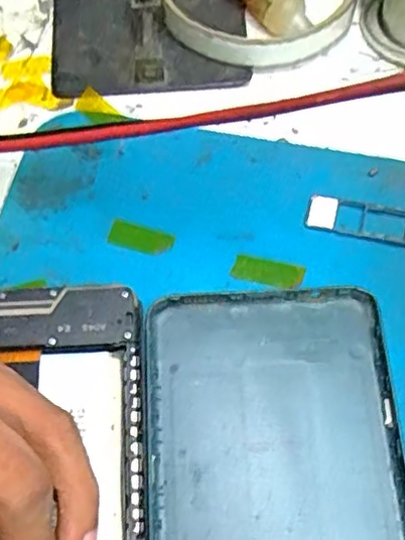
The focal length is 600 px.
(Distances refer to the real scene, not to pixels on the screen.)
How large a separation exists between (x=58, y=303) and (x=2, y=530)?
3.32 inches

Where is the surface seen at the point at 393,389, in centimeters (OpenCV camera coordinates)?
(5.9, 3.8, 18.2)

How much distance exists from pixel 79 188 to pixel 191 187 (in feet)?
0.137

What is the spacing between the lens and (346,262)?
0.212 meters

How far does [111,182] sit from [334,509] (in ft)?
0.462

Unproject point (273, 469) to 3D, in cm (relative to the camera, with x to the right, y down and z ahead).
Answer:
(2.1, 6.1, 17.3)

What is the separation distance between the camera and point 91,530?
0.150m

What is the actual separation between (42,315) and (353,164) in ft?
0.416

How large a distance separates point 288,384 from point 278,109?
0.263ft

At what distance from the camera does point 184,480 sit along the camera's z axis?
0.172m

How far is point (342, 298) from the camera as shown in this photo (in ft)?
0.661

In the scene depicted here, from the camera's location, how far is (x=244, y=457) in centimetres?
17.5

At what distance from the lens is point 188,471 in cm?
17.3

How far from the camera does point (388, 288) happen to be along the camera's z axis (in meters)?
0.204

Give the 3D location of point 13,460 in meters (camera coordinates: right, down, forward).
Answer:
(-0.042, 0.043, 0.128)

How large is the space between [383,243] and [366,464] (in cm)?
8.0

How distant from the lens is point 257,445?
17.7 cm

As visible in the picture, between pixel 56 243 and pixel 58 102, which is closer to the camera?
pixel 56 243

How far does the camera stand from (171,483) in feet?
0.560
